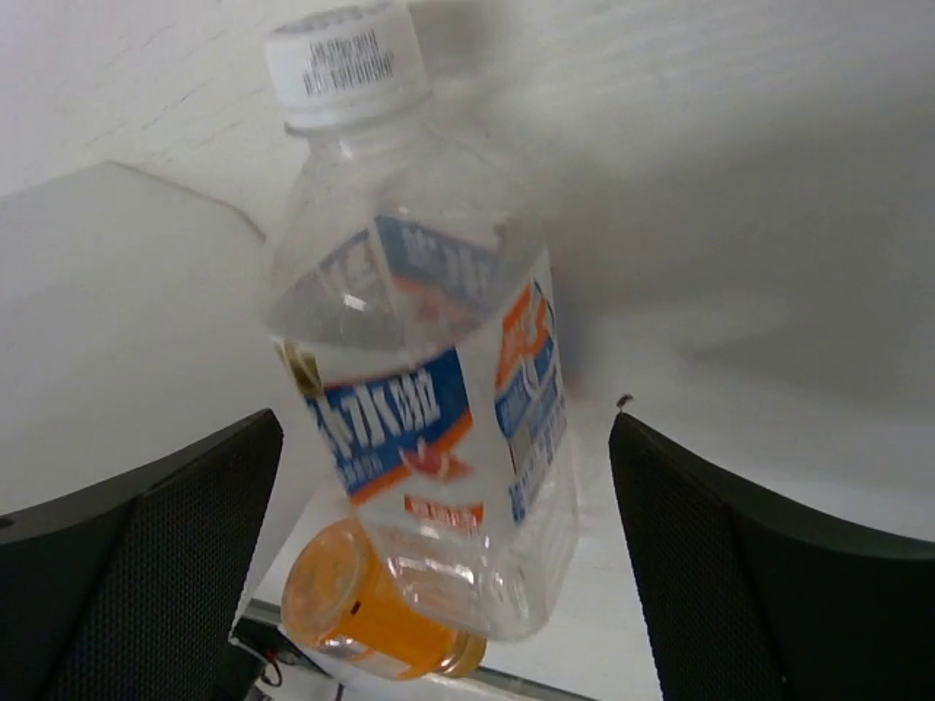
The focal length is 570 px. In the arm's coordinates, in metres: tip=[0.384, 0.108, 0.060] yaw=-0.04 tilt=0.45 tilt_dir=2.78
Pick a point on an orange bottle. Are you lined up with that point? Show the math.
Orange bottle: at (345, 612)
Going straight down, the gripper lands at: (443, 422)
Gap right in the image ≈ -0.052 m
Gap up in the image ≈ -0.153 m
Image right, in the arm's axes = (cos(yaw), sin(yaw)) = (cos(-0.04), sin(-0.04)) = (0.999, -0.040)
Image up, in the arm's axes = (-sin(yaw), cos(yaw)) = (0.040, 0.999)
Move = gap right · image right + gap up · image up = -0.052 · (0.999, -0.040) + (-0.153) · (0.040, 0.999) = (-0.058, -0.151) m
Target = tip + move = (0.384, 0.108) + (-0.058, -0.151) = (0.326, -0.043) m
Length of the move = √((-0.058)² + (-0.151)²) = 0.162 m
Lined up (within 0.02 m)? 0.162 ≥ 0.02, so no
